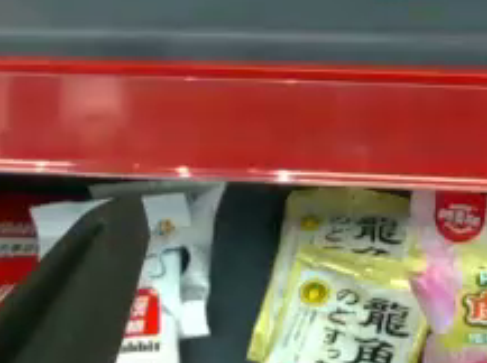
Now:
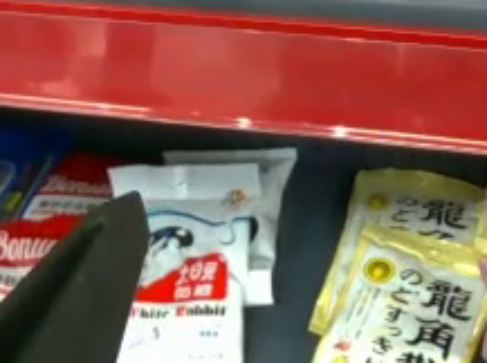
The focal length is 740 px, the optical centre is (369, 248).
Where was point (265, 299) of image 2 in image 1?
[201, 330]
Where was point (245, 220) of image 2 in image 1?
[175, 251]
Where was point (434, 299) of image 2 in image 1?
[371, 317]
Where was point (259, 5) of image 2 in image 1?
[134, 49]
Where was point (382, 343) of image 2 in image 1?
out of view
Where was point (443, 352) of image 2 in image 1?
out of view
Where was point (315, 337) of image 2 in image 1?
out of view
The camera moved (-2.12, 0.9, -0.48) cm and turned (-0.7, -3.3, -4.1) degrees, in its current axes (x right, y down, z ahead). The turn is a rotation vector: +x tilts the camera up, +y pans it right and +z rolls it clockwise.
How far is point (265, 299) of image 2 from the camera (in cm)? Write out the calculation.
Same point in image 1: (201, 330)
Lens distortion: small
Without the rotation = (201, 330) rotated by (0.7, 3.3, 4.1) degrees = (240, 309)
Disparity in x = 240 - 265 = -25 px
Pixels from centre = 240 - 369 = -129 px
Depth = (focal length · move right - pixels from centre · move ahead) / disparity = (740 · (-2.12) - (-129) · (-0.48)) / (-25) = (-1568.8 - 61.92) / (-25) = -1630.72 / (-25) = 65.2 cm
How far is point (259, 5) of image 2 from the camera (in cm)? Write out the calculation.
Same point in image 1: (134, 49)
Lens distortion: small
Without the rotation = (134, 49) rotated by (0.7, 3.3, 4.1) degrees = (194, 28)
Disparity in x = 194 - 259 = -65 px
Pixels from centre = 194 - 369 = -175 px
Depth = (focal length · move right - pixels from centre · move ahead) / disparity = (740 · (-2.12) - (-175) · (-0.48)) / (-65) = (-1568.8 - 84) / (-65) = -1652.8 / (-65) = 25.4 cm
